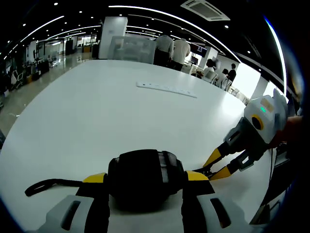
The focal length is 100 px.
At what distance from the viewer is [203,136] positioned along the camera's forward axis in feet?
0.842

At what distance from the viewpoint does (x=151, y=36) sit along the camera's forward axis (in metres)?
4.686

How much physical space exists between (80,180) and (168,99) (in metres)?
0.349

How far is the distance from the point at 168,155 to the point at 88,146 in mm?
148

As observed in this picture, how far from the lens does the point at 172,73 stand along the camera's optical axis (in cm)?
73.0

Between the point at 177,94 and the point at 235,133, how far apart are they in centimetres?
31.2

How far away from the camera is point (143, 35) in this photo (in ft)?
15.190

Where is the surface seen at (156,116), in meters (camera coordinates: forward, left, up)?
(0.270, -0.018, 0.015)

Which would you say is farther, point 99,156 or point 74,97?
point 74,97

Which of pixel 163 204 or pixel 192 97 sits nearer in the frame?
pixel 163 204

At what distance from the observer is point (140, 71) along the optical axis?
56.2 cm

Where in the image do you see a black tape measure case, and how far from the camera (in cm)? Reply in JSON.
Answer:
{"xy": [145, 177], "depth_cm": 7.0}

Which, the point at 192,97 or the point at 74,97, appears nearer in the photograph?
the point at 74,97

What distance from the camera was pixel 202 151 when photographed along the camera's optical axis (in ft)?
0.702

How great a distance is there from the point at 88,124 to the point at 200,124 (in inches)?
12.14

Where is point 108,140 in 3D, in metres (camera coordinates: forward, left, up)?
(0.182, 0.077, -0.034)

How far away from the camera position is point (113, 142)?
0.599 feet

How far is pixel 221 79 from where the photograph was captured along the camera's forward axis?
2719 millimetres
